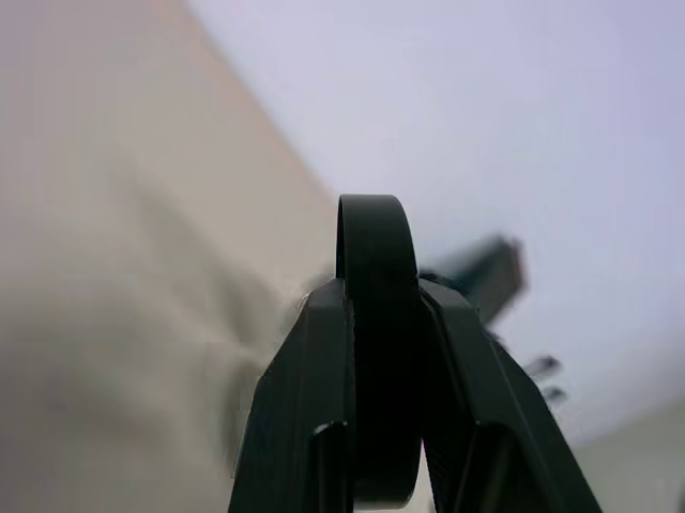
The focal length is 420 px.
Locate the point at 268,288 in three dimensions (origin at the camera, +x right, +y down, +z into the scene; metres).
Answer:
(-0.064, 0.025, 0.360)

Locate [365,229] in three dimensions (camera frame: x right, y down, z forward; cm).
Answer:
(0.5, -0.7, 9.2)

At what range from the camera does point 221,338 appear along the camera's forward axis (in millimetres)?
260

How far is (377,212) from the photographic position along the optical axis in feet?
0.323

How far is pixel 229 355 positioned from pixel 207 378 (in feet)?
0.107

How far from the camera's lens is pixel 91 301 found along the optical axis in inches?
7.12

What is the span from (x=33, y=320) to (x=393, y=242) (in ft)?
0.463

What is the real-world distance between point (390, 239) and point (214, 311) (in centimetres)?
20.5

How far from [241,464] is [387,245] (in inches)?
1.97

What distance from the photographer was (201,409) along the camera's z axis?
0.210 meters

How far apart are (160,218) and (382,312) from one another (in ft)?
0.746

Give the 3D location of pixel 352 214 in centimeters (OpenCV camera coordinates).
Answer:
(0.2, -1.0, 9.7)

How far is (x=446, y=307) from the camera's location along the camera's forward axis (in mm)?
73

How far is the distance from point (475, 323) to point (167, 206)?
0.840 ft

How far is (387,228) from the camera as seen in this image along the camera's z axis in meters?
0.093

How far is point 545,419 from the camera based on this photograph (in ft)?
0.200

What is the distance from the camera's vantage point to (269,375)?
0.214ft

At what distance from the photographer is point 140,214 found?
9.80 inches
